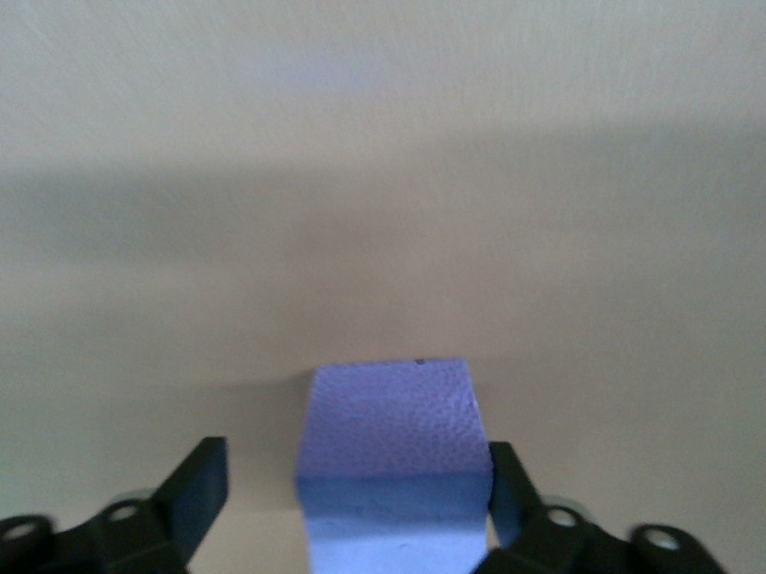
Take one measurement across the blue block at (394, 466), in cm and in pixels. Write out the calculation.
True size ≈ 5.6 cm
Opposite edges: (298, 466), (491, 466)
Size in the image = 491 - 298 = 193 px
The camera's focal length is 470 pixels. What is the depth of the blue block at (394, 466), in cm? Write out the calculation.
Distance from the camera = focal length * true size / size in the image = 470 * 5.6 / 193 = 13.6 cm
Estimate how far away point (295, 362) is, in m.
0.181
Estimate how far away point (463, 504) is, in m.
0.136
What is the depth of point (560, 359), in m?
0.180
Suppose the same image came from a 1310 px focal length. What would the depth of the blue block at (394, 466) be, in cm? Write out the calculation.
Distance from the camera = focal length * true size / size in the image = 1310 * 5.6 / 193 = 38.0 cm
